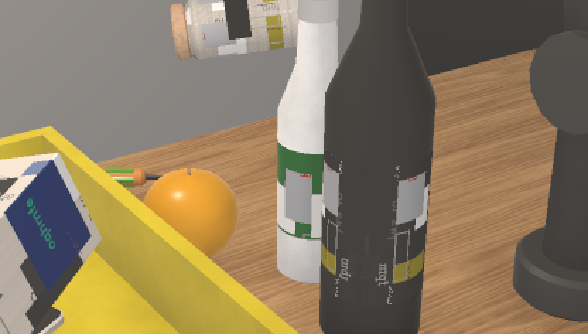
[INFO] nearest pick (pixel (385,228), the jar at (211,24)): pixel (385,228)
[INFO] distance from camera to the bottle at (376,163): 734 millimeters
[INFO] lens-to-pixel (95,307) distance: 843 millimeters
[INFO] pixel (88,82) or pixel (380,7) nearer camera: pixel (380,7)
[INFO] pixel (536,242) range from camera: 877 millimeters
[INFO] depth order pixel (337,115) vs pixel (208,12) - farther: pixel (208,12)
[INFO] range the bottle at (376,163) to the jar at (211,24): 414 millimeters
